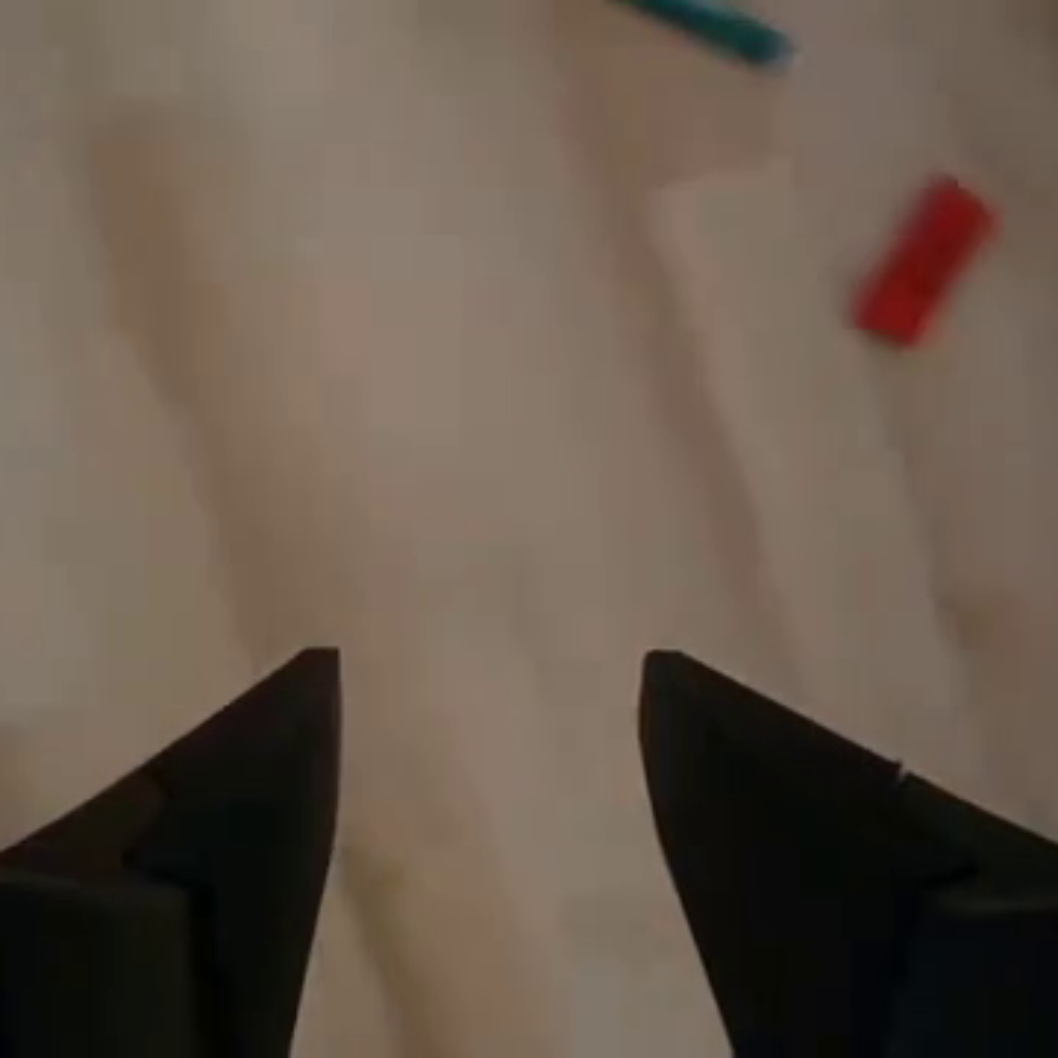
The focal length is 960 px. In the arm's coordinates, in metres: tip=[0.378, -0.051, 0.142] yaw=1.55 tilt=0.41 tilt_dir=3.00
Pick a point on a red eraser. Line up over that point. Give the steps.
Red eraser: at (950, 224)
Spot straight below the gripper: (435, 643)
Gap right in the picture ≈ 0.149 m
Gap up in the picture ≈ 0.118 m
Picture right, in the arm's axes = (cos(yaw), sin(yaw)) = (cos(1.55), sin(1.55)) = (0.021, 1.000)
Picture up, in the arm's axes = (-sin(yaw), cos(yaw)) = (-1.000, 0.021)
Move = gap right × picture right + gap up × picture up = 0.149 × (0.021, 1.000) + 0.118 × (-1.000, 0.021) = (-0.115, 0.151) m
New position = tip + move = (0.378, -0.051) + (-0.115, 0.151) = (0.263, 0.100) m
Distance to move = √((-0.115)² + 0.151²) = 0.190 m
Lined up before moving (within 0.02 m)? 0.190 ≥ 0.02, so no
